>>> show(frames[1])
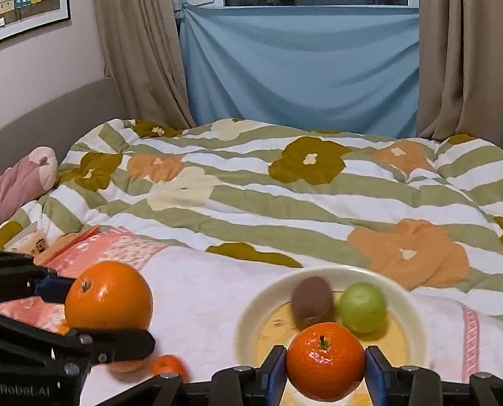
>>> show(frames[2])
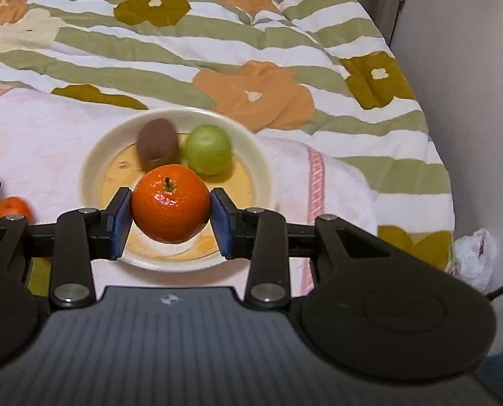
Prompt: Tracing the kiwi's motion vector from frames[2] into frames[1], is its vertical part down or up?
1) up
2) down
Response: 2

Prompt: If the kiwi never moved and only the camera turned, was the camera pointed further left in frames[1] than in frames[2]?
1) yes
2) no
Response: 1

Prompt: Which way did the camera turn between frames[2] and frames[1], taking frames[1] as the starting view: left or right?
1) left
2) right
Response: 2

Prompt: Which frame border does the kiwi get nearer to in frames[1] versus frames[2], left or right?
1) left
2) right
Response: 2

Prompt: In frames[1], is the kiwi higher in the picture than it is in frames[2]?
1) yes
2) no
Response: 2

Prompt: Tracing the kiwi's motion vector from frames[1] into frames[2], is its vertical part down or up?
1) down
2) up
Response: 2

